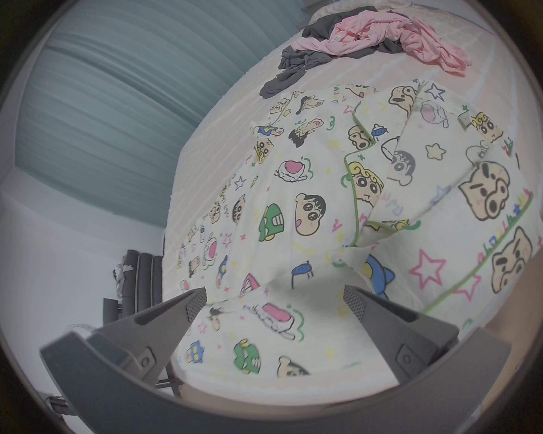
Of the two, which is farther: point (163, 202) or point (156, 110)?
point (163, 202)

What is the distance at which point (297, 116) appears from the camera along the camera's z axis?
22.7 centimetres

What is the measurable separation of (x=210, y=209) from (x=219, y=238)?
7.9 centimetres

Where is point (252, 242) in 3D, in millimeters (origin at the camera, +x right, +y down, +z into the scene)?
(-25, 34, 195)

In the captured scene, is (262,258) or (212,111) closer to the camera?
(262,258)

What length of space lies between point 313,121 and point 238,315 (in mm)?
295

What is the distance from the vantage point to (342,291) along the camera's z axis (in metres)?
0.109

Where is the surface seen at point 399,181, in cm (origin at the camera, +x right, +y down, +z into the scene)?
(12.2, -3.4, 10.9)

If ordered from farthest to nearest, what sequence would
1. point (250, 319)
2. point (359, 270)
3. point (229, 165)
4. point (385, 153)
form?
1. point (229, 165)
2. point (250, 319)
3. point (385, 153)
4. point (359, 270)

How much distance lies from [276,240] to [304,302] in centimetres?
7.5

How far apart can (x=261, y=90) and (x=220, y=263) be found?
0.469m

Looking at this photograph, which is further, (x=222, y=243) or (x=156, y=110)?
(x=156, y=110)

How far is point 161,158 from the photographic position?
4.194ft

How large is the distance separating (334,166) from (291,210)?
72 mm

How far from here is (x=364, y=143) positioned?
13.8cm

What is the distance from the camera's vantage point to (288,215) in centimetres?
17.4

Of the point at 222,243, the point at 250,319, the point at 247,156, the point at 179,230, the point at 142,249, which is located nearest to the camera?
the point at 250,319

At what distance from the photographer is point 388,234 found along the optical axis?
99mm

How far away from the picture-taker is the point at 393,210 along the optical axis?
0.105 meters

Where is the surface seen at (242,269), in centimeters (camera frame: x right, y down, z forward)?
(-3.8, 7.0, 19.0)

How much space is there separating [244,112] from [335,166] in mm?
405

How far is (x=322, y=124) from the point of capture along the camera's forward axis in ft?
0.609

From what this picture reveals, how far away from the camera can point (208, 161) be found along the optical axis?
44.8 cm
